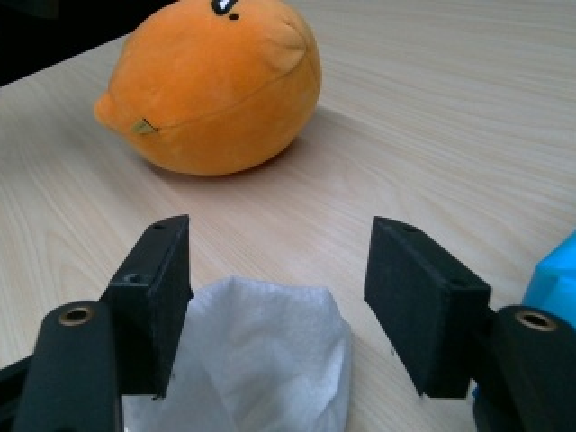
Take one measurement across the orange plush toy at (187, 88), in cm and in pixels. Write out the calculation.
Actual size ≈ 13.4 cm
Edge pixels: (108, 88), (319, 88)
Size in pixels = 319 - 108 = 211 px
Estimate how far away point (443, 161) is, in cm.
25.0
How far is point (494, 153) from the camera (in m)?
0.246
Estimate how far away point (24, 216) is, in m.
0.292
